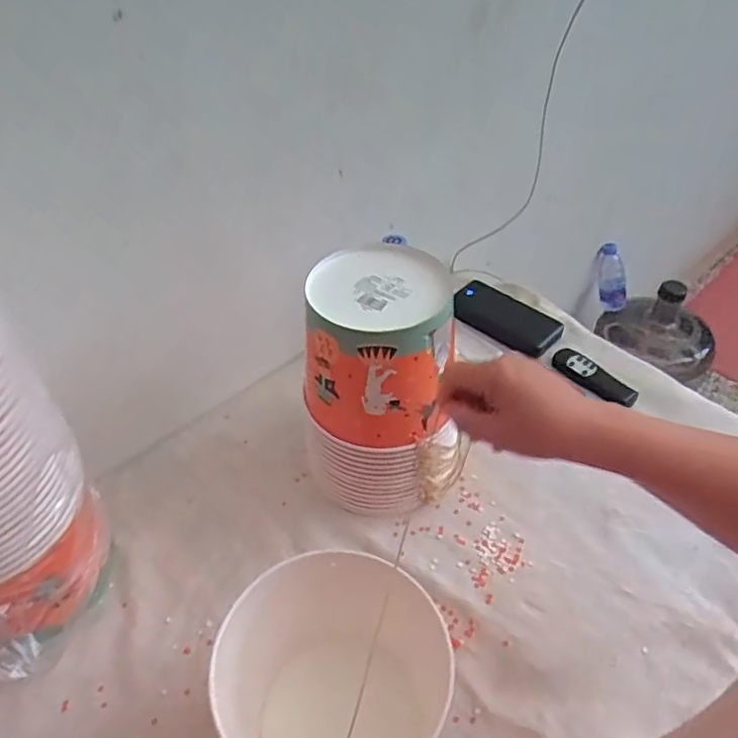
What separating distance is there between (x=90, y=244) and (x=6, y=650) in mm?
574

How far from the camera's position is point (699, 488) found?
0.394 m

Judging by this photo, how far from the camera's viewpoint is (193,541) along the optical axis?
0.629 m

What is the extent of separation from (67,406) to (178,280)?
27.7 cm

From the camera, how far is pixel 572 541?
618mm

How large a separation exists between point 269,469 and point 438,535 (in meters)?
0.207

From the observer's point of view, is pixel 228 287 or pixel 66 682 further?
pixel 228 287

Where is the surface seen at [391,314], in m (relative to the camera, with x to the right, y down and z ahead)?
(0.020, -0.046, 0.516)

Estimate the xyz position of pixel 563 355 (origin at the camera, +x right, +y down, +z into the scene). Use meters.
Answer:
(0.259, -0.018, 0.802)

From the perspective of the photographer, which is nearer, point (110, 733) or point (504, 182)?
point (110, 733)

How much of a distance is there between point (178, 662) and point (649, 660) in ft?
1.378

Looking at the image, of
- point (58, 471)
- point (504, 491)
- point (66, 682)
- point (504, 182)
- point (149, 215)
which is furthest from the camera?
point (504, 182)

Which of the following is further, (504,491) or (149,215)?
(149,215)

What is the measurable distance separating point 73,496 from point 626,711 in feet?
1.614

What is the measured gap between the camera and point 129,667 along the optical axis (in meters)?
0.537

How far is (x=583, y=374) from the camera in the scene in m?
0.781

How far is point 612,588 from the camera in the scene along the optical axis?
57.2 cm

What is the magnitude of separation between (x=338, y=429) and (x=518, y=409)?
0.205m

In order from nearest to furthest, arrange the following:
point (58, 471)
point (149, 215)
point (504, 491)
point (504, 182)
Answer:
point (58, 471) → point (504, 491) → point (149, 215) → point (504, 182)

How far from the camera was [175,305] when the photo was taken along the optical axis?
0.899 metres

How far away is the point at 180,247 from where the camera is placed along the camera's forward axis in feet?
2.814

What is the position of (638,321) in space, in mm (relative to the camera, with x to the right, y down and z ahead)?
(687, -120, 1533)

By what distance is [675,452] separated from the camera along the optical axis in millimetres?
399
